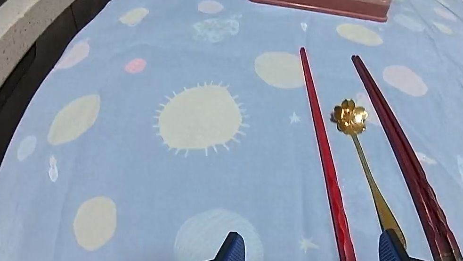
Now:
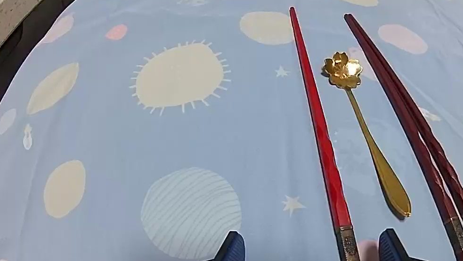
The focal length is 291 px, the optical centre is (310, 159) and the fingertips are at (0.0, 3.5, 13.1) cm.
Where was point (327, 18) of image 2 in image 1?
[335, 60]
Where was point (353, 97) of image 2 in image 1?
[358, 143]
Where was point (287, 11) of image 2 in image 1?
[297, 51]
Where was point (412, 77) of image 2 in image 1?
[412, 120]
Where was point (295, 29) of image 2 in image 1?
[305, 71]
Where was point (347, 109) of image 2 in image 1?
[353, 156]
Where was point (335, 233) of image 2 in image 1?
out of view
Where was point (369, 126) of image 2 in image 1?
[372, 171]
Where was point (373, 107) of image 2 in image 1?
[377, 153]
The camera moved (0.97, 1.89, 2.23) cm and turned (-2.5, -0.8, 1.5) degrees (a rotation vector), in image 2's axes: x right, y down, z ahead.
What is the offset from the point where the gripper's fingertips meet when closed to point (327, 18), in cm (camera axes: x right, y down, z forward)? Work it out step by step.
Same point in image 1: (335, 60)
Lens distortion: too large to triangulate
Estimated depth ≈ 23.6 cm
Right of the camera ≈ 1.5 cm
Down from the camera ≈ -12.4 cm
Offset = (right, down, depth) − fingertips = (1.5, -12.4, 23.6) − (0.0, 3.5, 13.1) = (1.5, -15.9, 10.5) cm
Between the fingers? no
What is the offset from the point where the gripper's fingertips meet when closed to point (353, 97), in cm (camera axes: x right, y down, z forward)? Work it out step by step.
Same point in image 1: (358, 143)
Lens distortion: small
Without the rotation = (358, 143) rotated by (2.5, 0.8, -1.5) degrees = (362, 129)
Parallax in y = 129 − 97 = 32 px
Pixels from centre = 129 − 159 = -30 px
Depth = (focal length × move down − pixels from centre × move ahead) / parallax = (291 × 1.89 − (-30) × 2.23) / 32 = (549.99 − (-66.9)) / 32 = 616.89 / 32 = 19.3 cm
Right of the camera = (x − centre x) × depth / focal length = (353 − 310) × 19.3 / 291 = 2.9 cm
Down from the camera = (y − centre y) × depth / focal length = (97 − 159) × 19.3 / 291 = -4.1 cm
Offset = (right, down, depth) − fingertips = (2.9, -4.1, 19.3) − (0.0, 3.5, 13.1) = (2.9, -7.6, 6.2) cm
Between the fingers? no
